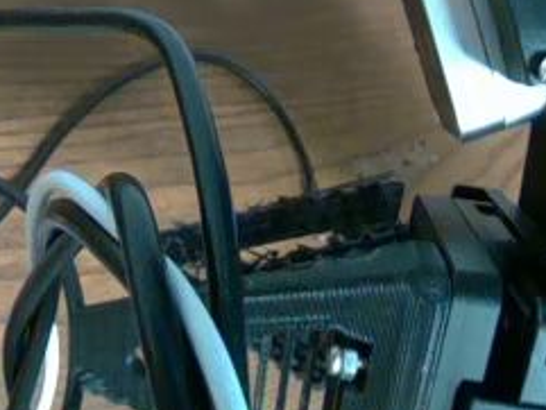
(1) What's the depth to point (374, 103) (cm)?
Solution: 46.2 cm
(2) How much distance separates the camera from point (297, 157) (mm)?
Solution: 414 mm
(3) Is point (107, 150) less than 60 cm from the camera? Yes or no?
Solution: yes
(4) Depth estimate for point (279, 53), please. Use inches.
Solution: 16.3 in
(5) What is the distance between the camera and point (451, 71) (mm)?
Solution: 150 mm
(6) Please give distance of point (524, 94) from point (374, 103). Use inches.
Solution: 12.4 in
